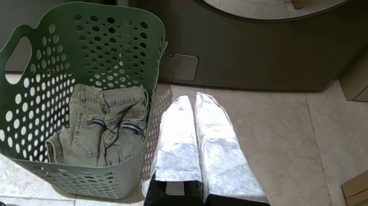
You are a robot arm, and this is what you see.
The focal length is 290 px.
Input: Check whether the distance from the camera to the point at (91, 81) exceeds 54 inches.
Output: No
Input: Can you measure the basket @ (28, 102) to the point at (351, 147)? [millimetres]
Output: Around 861 millimetres
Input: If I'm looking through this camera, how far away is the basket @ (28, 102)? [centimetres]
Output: Around 56.0 centimetres
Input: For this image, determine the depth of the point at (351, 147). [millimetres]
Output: Around 860 millimetres
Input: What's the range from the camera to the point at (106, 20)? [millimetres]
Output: Around 668 millimetres
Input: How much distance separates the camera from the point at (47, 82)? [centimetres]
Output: Around 63.9 centimetres
